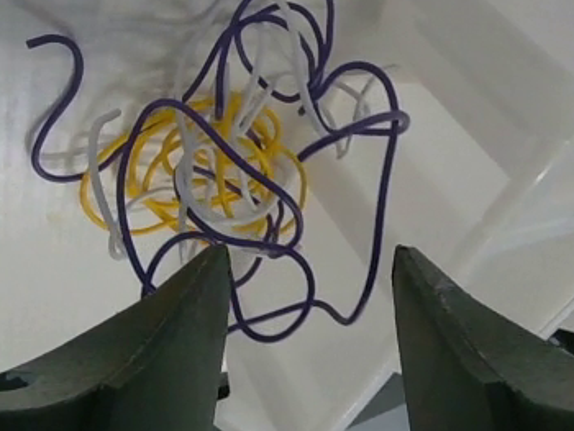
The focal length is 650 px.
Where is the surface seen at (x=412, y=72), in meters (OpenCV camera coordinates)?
(0.038, -0.043, 0.189)

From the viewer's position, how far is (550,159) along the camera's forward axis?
0.481 ft

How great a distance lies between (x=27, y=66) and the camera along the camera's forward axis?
154 mm

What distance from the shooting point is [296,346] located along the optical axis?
0.804 feet

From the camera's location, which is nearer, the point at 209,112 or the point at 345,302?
the point at 209,112

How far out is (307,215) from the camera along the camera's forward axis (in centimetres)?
23.1

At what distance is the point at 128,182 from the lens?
197mm

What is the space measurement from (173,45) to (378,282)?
0.306 feet

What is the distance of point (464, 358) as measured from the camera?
83 mm

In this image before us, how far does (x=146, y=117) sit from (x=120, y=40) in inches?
1.05

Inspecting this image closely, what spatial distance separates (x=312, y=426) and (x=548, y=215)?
0.380ft

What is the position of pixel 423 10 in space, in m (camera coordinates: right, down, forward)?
(0.038, -0.057, 0.176)

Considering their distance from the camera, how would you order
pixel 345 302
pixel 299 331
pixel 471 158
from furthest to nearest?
pixel 299 331, pixel 345 302, pixel 471 158

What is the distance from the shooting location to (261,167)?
0.206m

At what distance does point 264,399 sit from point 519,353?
0.191 m

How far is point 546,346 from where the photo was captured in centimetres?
8.8

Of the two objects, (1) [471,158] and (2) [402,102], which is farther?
(2) [402,102]

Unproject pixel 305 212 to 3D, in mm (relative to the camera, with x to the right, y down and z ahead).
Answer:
(7, -1, 231)

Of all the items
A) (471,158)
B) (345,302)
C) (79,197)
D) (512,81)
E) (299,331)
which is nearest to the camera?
(512,81)

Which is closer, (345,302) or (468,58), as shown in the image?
(468,58)

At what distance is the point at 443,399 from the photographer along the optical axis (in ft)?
0.299

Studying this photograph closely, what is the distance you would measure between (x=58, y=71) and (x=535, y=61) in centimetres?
11.5

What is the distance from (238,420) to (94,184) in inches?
5.59
